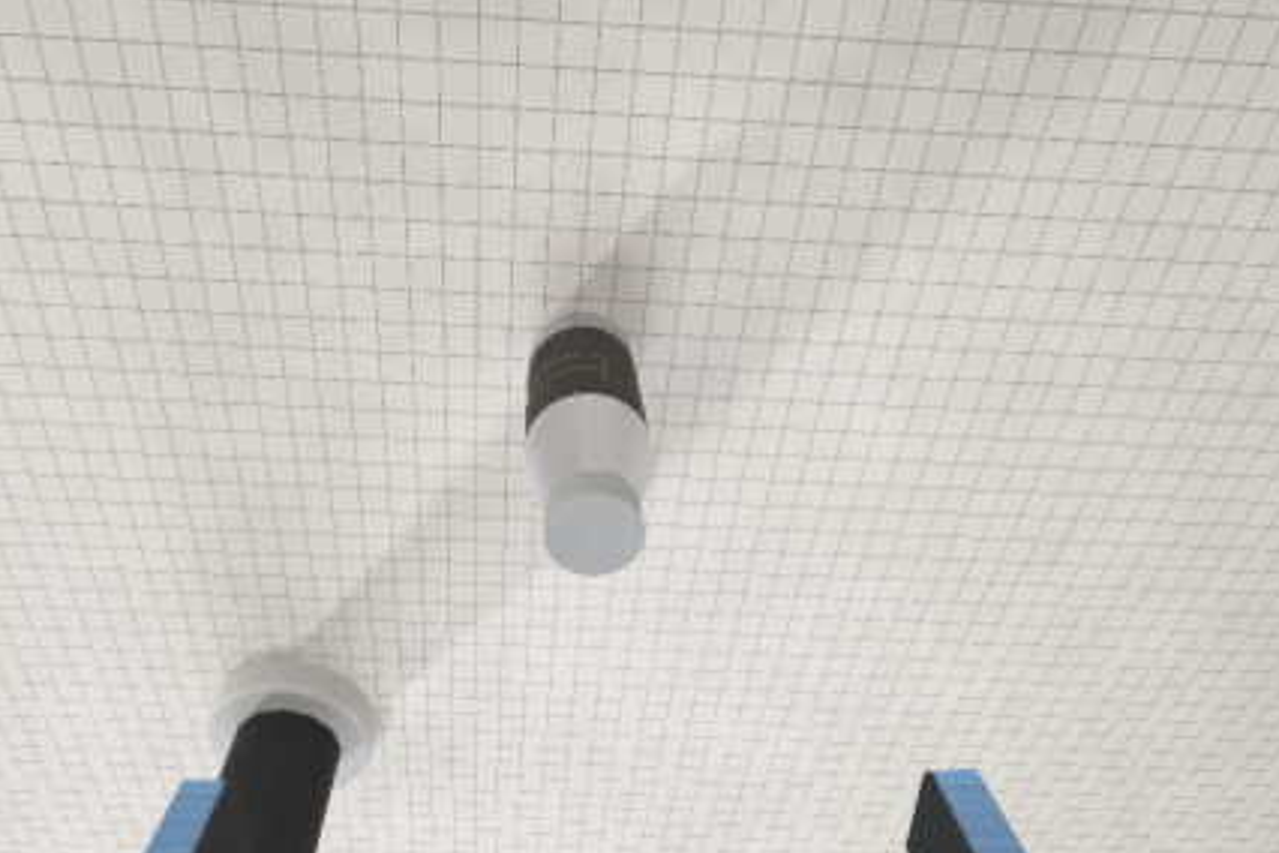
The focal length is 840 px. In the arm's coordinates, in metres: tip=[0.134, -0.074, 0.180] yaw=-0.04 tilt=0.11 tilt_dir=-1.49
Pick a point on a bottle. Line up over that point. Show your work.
Bottle: at (586, 443)
Going straight down, the gripper lands at: (558, 298)
Offset right in the picture: about 0.007 m
Offset up in the picture: about -0.010 m
Picture right, in the arm's axes = (cos(yaw), sin(yaw)) = (cos(-0.04), sin(-0.04)) = (0.999, -0.040)
Picture up, in the arm's axes = (-sin(yaw), cos(yaw)) = (0.040, 0.999)
Move = offset right * picture right + offset up * picture up = 0.007 * (0.999, -0.040) + (-0.010) * (0.040, 0.999) = (0.007, -0.010) m
Goal = tip + move = (0.134, -0.074) + (0.007, -0.010) = (0.141, -0.084) m
Distance to move = sqrt(0.007^2 + (-0.010)^2) = 0.012 m
Already lined up (within 0.02 m)? 0.012 < 0.02, so yes
